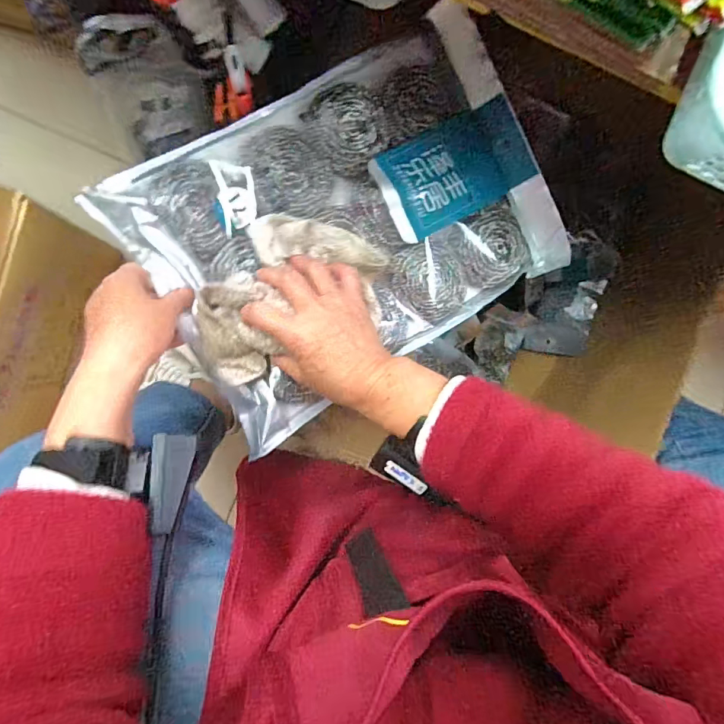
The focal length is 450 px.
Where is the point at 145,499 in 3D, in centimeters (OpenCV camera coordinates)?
(-14.4, 9.2, 29.7)

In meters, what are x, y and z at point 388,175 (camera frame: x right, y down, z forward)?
(0.025, -0.176, 0.426)

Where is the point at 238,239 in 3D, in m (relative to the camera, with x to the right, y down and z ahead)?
(-0.112, -0.110, 0.403)

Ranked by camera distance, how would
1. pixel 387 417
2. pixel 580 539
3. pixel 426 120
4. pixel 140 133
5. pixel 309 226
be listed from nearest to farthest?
1. pixel 580 539
2. pixel 387 417
3. pixel 309 226
4. pixel 426 120
5. pixel 140 133

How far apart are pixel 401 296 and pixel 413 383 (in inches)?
5.06

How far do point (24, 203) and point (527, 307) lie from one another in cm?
73.1

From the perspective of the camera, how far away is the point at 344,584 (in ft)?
1.305

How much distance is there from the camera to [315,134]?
42.2cm

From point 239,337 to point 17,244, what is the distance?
31.4 cm

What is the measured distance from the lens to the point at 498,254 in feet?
1.558

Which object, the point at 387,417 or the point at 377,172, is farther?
the point at 377,172

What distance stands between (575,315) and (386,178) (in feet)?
1.542

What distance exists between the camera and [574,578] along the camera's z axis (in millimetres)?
265

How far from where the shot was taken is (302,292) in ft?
1.184

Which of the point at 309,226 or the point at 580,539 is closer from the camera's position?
the point at 580,539

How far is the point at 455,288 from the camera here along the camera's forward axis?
474 millimetres

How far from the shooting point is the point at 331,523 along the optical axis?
0.468 m

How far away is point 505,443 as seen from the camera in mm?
304

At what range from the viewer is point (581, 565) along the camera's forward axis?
0.264 meters

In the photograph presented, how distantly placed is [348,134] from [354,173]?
0.116ft

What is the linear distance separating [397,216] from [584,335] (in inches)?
18.21

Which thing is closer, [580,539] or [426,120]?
[580,539]

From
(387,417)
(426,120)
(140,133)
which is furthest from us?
(140,133)
